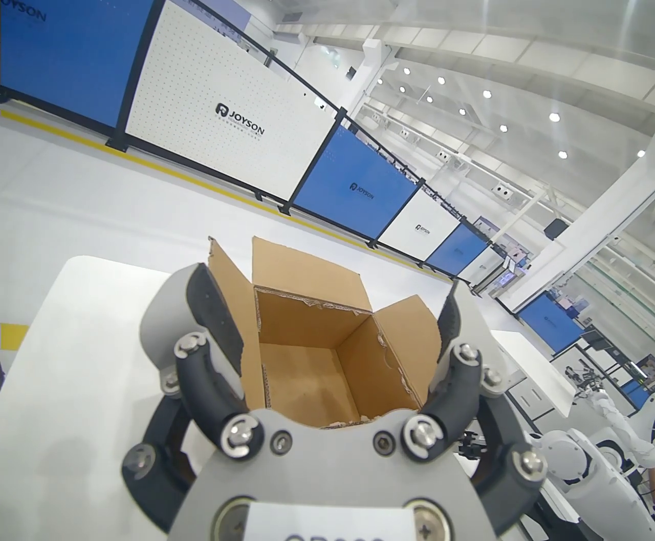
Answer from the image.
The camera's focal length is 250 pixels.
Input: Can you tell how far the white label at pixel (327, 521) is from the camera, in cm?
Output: 4.8 cm
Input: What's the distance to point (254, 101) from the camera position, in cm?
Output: 190.3 cm
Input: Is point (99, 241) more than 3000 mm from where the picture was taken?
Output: No
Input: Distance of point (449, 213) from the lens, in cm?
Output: 377.8 cm
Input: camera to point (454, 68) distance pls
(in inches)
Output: 199.7 in
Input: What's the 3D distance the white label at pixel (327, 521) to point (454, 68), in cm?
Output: 724.2 cm
